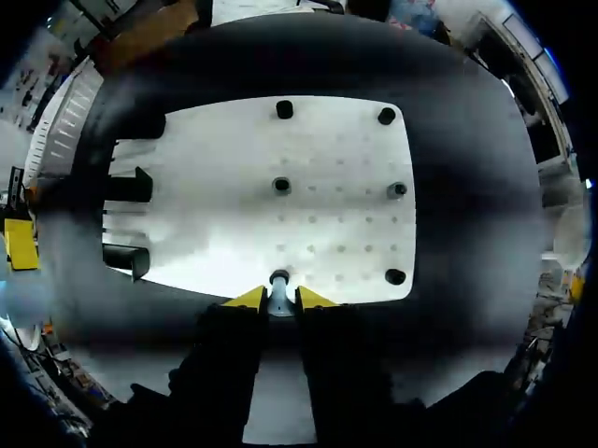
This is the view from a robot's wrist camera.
The distance between the lens and the white board @ x=328, y=224 is 131 mm.
Comparing the point at x=209, y=109 with the small pale earbud @ x=278, y=283, the object at greater depth is the point at x=209, y=109.
distance from the small pale earbud @ x=278, y=283 to the white board @ x=328, y=224 is roughly 51 mm
The distance from the point at x=380, y=70 to the point at x=166, y=331 is 334 mm.
The point at x=255, y=128 lies at roughly 140 mm from the camera.
The z-distance from the camera to the point at x=324, y=119 is 136 mm.
The camera is separated from the point at x=180, y=94 by 157 mm.
